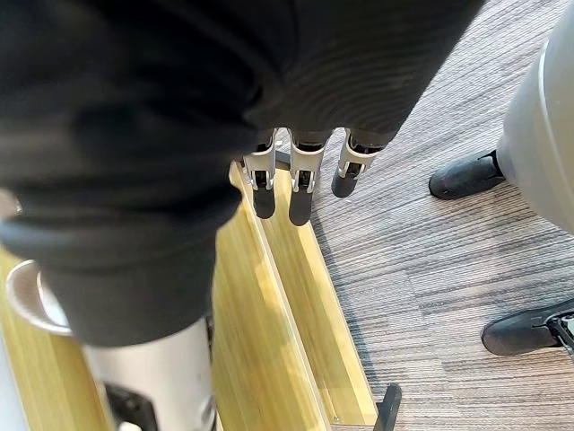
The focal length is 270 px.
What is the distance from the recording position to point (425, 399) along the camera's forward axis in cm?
54.6

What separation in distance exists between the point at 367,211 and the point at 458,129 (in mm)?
215

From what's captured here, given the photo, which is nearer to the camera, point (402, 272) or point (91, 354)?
point (91, 354)

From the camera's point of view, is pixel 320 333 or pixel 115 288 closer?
pixel 115 288

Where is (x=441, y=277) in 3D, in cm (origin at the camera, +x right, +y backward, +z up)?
(31.0, -51.5, -10.0)

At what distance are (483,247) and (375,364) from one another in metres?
0.328

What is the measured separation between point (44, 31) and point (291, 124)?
57mm

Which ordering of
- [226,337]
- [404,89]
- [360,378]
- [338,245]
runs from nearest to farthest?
[404,89], [226,337], [360,378], [338,245]

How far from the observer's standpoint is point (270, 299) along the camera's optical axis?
0.404m

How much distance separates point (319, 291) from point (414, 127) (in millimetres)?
367

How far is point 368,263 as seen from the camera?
0.584 metres

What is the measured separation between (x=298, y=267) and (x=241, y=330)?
0.587 feet

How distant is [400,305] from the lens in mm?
556

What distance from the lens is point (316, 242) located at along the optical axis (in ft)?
1.797

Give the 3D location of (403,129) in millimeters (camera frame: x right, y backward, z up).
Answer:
(241, -527, 187)

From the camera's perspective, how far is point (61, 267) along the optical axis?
4.2 centimetres

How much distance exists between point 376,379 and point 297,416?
0.920ft

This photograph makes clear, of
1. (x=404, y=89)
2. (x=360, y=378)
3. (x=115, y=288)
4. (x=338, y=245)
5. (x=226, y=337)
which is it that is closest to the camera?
(x=115, y=288)

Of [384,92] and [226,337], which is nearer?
[384,92]

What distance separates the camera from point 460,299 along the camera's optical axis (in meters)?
0.502

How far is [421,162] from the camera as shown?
51.4 cm

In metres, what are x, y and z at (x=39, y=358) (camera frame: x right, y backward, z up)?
(-0.288, -0.318, -0.160)

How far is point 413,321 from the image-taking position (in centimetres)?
54.6
